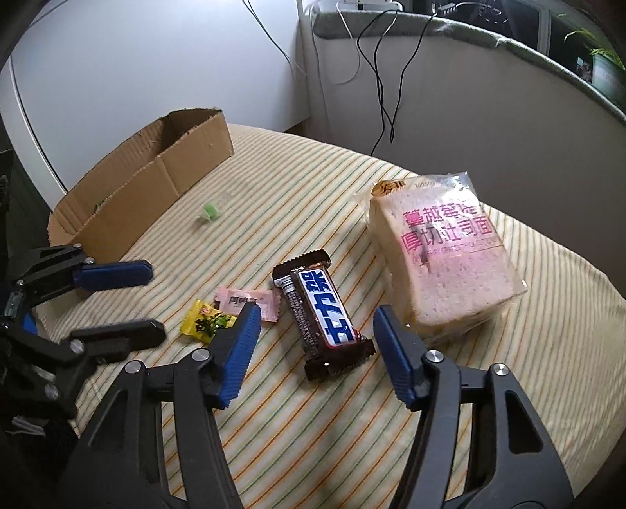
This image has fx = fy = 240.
Please report the distance between the lens and the point at 248,234. Tell me briefly.
Maybe 0.198m.
Please give distance of the point at 394,429 from the point at 510,211. Tell me briefly.
The distance is about 0.553m.
Kindly provide the distance between the point at 144,141 and the point at 248,234. Tell me briefly.
Straight line: 0.288m.
Can you tell me which is farther away, the point at 144,141 or the point at 448,234? Tell me briefly.
That would be the point at 144,141.
Find the distance between the point at 169,194 and the point at 327,58. Tell me briefly.
It's about 0.506m.
Does the point at 327,58 fall at a range of less than 1.1m from the camera?
yes
depth of the point at 169,194
Tell me briefly.
Maybe 0.226m.
Let me know the depth of the point at 510,211. Tell me briefly.
0.419m.
